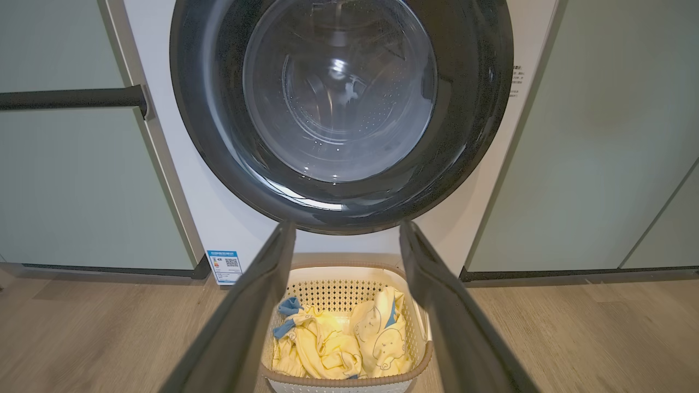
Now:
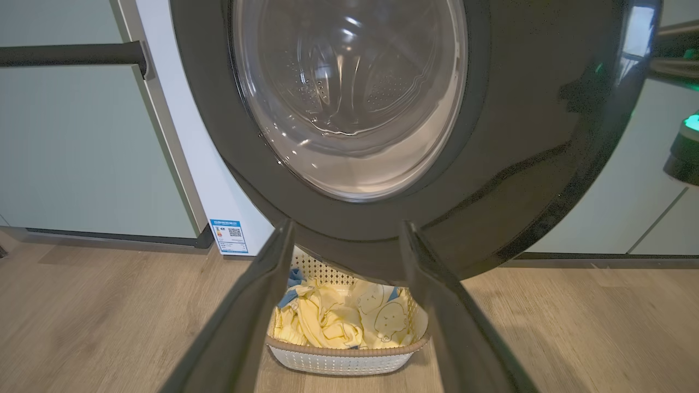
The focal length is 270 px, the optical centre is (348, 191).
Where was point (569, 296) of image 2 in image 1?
[566, 313]
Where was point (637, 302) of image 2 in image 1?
[633, 316]
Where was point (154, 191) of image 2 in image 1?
[152, 224]
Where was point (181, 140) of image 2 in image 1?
[179, 175]
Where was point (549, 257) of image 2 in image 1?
[544, 275]
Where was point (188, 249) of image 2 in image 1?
[184, 281]
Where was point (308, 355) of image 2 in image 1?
[307, 387]
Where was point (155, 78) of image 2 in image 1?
[155, 118]
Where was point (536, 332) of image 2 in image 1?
[535, 352]
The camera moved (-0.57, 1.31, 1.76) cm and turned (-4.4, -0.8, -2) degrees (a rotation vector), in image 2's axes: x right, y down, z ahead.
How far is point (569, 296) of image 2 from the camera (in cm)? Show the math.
Same point in image 1: (566, 313)
Lens distortion: too large to triangulate
Estimated depth ≈ 64.2 cm
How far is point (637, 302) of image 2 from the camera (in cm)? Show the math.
Same point in image 1: (633, 316)
Lens distortion: too large to triangulate
Estimated depth ≈ 62.7 cm
